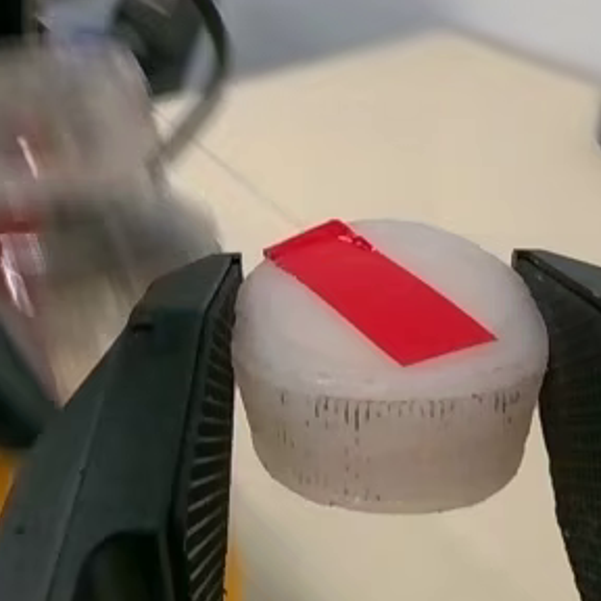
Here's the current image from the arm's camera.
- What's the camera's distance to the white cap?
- 8.0 cm
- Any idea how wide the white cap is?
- 3.2 cm
